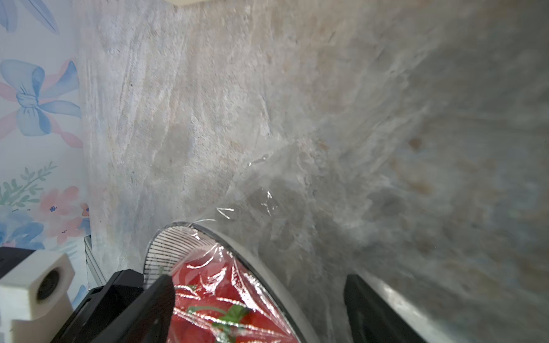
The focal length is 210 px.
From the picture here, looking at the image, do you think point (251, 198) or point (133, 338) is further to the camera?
point (251, 198)

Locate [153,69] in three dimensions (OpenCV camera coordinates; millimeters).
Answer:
(-127, -99, 211)

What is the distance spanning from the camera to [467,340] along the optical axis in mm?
88

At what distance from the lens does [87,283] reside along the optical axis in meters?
0.58

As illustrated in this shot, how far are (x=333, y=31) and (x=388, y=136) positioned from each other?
5.4 cm

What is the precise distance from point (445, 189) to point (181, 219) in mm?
212

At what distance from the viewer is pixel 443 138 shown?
8.4 cm

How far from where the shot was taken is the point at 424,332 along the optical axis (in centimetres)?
9.6

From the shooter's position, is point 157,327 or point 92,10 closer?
point 157,327

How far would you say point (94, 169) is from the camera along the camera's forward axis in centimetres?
40.4

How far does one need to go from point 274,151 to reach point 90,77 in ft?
1.37

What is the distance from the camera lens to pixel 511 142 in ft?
0.24

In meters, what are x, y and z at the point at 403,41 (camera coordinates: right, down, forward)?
(0.052, -0.049, 0.087)

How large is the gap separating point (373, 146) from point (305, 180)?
4.0 cm

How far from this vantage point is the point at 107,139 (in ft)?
1.09

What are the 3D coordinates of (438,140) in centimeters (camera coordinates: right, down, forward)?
(6.3, -1.1, 8.5)

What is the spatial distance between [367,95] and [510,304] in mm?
88

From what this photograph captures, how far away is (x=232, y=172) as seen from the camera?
158mm

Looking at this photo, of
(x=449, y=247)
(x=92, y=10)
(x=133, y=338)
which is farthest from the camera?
(x=92, y=10)

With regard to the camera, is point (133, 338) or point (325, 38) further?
point (325, 38)

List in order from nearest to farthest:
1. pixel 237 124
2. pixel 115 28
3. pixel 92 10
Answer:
pixel 237 124 < pixel 115 28 < pixel 92 10

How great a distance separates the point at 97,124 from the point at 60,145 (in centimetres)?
20.7

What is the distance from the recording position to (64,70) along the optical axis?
17.11 inches
